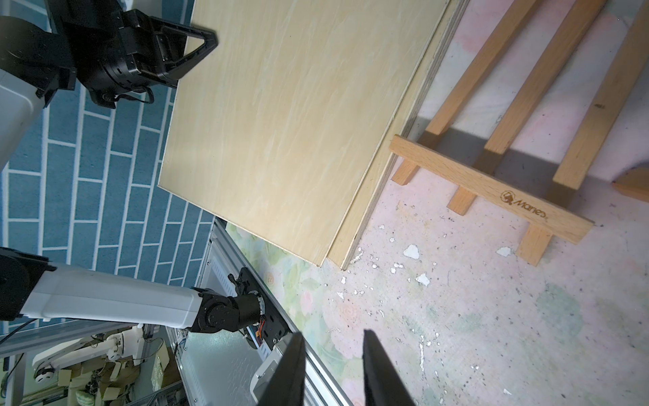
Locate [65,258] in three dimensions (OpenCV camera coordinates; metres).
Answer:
(-0.576, 0.098, 0.500)

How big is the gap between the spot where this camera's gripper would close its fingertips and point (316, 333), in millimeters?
356

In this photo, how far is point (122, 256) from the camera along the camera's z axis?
0.570m

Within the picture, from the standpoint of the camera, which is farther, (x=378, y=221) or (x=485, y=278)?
(x=378, y=221)

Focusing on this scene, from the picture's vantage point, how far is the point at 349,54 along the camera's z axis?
29.4 centimetres

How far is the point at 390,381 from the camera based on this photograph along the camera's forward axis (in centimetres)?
6.8

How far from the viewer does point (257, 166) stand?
350mm

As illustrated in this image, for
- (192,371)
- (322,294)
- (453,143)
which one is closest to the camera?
(453,143)

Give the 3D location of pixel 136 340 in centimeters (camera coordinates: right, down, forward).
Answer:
(-90.6, 57.1, 107.3)

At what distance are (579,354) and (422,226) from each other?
17.6 centimetres

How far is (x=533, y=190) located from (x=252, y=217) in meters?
0.362

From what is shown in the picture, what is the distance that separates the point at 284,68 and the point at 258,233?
0.232 m

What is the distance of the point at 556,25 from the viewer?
231mm

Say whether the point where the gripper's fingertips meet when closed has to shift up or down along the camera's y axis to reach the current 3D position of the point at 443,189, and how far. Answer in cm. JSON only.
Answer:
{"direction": "up", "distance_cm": 7.6}

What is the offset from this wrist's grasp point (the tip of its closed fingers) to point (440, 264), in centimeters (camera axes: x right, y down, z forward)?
(14.2, 1.2, 19.2)

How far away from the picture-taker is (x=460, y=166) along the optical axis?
0.237 meters

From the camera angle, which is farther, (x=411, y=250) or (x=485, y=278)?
(x=411, y=250)

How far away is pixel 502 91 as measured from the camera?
25.7cm

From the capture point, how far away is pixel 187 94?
1.102 ft

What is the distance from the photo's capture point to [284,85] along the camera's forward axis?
31.6cm

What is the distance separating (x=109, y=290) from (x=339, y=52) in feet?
1.431

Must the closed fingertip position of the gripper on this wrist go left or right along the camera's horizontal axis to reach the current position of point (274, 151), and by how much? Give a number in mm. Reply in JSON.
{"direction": "left", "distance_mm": 80}

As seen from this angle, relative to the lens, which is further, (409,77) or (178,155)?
(178,155)

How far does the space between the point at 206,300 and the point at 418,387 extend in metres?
0.370

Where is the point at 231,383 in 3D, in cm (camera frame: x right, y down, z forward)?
(-25.3, 42.1, 59.5)

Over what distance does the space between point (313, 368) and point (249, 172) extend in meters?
0.341

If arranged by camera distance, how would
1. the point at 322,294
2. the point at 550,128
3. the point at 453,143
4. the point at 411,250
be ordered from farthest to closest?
the point at 322,294
the point at 411,250
the point at 453,143
the point at 550,128
